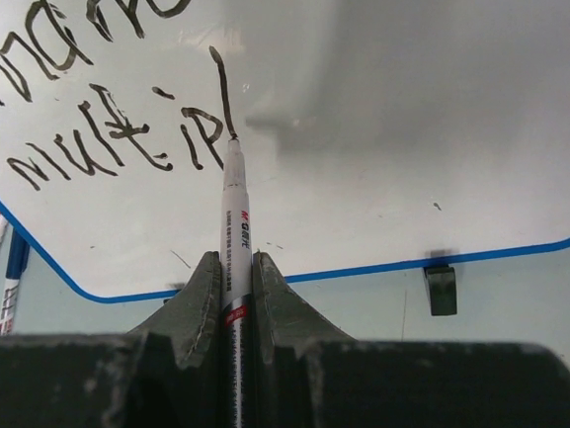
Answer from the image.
How much greater is the camera distance to pixel (409, 255) than to pixel (221, 172)?
(1) 0.030 metres
(2) 0.052 metres
Answer: 1
what is distance of pixel (186, 112) to the camera
(1) 0.450 metres
(2) 0.719 metres
(3) 0.281 metres
(4) 0.176 metres
Answer: 4
hey which is further back, pixel (515, 336) or pixel (42, 36)
(1) pixel (515, 336)
(2) pixel (42, 36)
Answer: 1
Compute the depth of pixel (463, 251) in camera coordinates.
(1) 0.153 metres
(2) 0.223 metres
(3) 0.106 metres
(4) 0.324 metres
Answer: 2
